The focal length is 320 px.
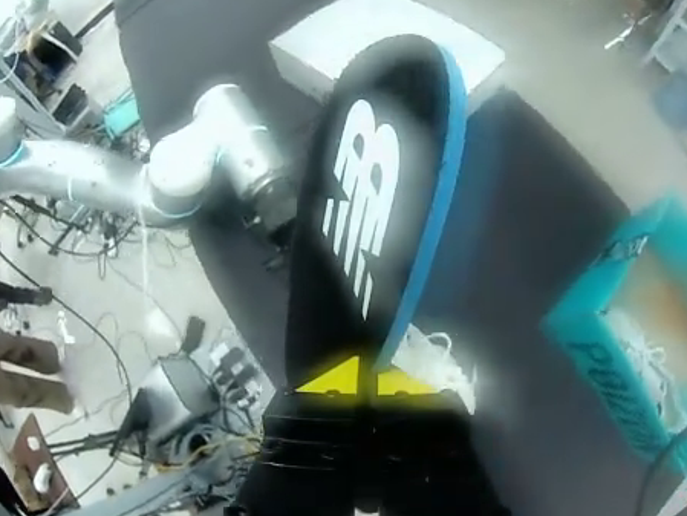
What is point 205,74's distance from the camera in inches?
26.41

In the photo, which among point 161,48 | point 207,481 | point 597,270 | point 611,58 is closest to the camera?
point 597,270

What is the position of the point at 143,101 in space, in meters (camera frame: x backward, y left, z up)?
(-0.698, 0.572, 0.420)

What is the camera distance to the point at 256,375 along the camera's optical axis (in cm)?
112.6

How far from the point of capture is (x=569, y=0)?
149.7 centimetres

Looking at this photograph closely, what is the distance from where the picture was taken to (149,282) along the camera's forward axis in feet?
4.676

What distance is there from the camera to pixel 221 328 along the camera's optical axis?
50.02 inches

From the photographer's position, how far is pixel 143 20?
2.782 feet

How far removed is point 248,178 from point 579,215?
56.3 centimetres

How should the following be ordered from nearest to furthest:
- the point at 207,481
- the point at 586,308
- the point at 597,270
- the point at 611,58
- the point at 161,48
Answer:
the point at 586,308 < the point at 597,270 < the point at 161,48 < the point at 207,481 < the point at 611,58

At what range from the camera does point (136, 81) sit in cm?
73.2

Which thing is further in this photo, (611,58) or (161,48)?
(611,58)

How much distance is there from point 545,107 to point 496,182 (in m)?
1.360

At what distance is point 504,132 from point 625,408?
1.760 ft

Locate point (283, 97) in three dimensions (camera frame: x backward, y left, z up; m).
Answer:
(-0.608, 0.131, 0.332)

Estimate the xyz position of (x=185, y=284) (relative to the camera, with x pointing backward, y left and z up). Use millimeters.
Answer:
(-1387, 740, -128)

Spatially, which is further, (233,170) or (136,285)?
(136,285)

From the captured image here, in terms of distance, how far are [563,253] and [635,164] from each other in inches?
60.76

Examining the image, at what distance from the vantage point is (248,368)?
1.127 meters

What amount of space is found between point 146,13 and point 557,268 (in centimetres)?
163.9

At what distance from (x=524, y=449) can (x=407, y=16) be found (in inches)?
32.45

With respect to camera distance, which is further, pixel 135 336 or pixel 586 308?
pixel 135 336

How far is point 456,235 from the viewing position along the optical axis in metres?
0.496
